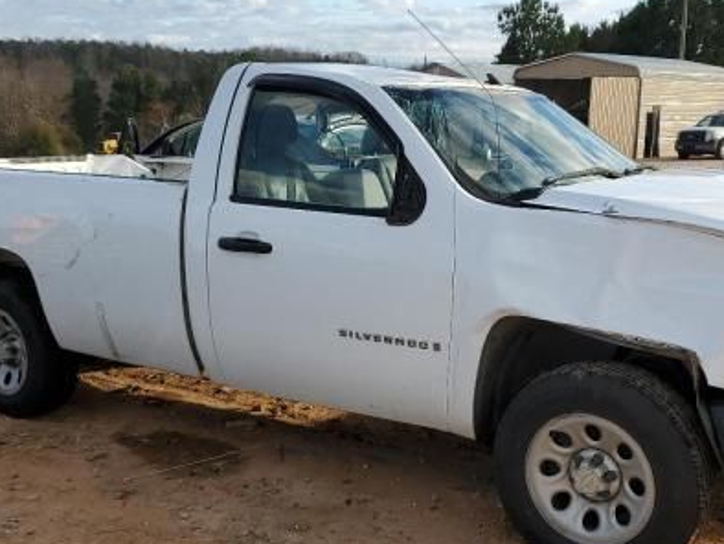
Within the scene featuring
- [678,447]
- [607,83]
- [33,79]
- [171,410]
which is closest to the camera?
[678,447]

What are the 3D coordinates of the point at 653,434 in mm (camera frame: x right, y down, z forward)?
(1054, 588, 3419)

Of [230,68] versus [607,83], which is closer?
[230,68]

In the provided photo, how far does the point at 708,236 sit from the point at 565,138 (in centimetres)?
149

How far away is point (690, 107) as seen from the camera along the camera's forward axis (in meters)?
44.3

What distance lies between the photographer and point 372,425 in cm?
567

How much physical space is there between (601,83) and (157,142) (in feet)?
103

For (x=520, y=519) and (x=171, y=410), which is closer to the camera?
(x=520, y=519)

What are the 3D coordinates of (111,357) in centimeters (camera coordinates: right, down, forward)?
(-134, 46, 530)

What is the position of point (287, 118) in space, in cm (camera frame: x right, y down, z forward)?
(-34, -71, 458)

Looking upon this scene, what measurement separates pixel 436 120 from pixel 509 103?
2.14 feet

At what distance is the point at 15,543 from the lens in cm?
425

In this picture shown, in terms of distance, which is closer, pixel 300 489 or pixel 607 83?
pixel 300 489

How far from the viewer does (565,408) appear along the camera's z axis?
363cm

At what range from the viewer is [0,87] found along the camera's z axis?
4309 centimetres

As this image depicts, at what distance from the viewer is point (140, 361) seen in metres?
5.17

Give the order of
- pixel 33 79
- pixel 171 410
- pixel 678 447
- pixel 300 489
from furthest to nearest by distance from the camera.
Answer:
1. pixel 33 79
2. pixel 171 410
3. pixel 300 489
4. pixel 678 447

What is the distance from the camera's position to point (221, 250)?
4557 mm

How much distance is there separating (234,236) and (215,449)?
1.43 m

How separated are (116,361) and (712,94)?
4561 cm

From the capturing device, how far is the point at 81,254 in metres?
5.23

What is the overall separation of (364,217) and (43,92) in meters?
44.6

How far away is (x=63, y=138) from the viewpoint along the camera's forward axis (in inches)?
1448
